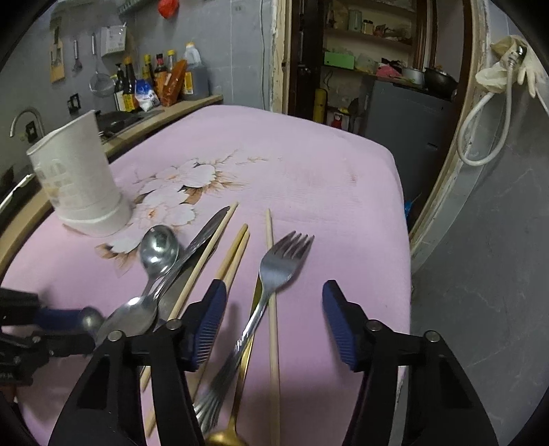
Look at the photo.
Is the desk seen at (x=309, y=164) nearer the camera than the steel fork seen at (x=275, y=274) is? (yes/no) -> No
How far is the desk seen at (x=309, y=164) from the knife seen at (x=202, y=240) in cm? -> 17.5
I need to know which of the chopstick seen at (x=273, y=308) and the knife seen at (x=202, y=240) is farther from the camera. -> knife
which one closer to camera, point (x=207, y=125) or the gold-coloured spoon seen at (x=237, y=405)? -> gold-coloured spoon seen at (x=237, y=405)
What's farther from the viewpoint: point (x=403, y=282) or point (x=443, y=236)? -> point (x=443, y=236)
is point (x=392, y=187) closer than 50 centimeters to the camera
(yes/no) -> Yes
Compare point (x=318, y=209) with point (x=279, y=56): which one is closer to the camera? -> point (x=318, y=209)
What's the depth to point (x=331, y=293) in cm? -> 10.4
